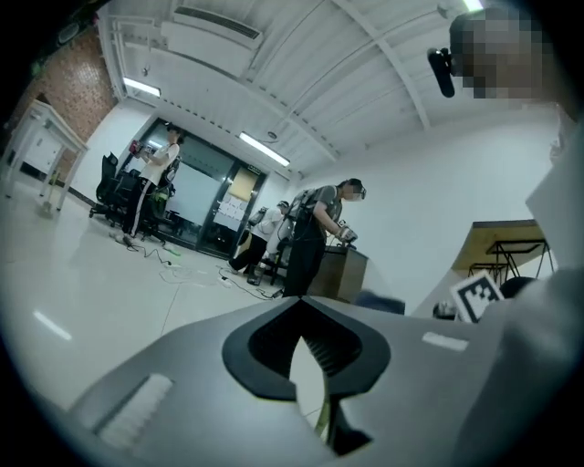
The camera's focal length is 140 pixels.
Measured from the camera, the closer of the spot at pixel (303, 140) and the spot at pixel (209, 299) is the spot at pixel (209, 299).
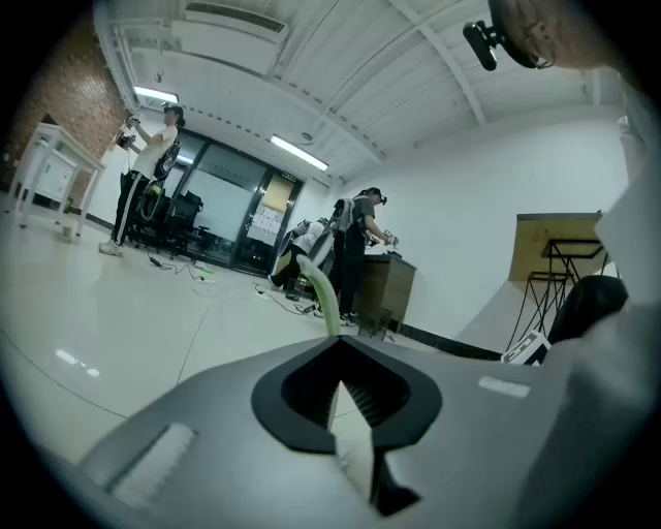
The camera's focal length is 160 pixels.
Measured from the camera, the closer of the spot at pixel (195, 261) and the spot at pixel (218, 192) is the spot at pixel (195, 261).
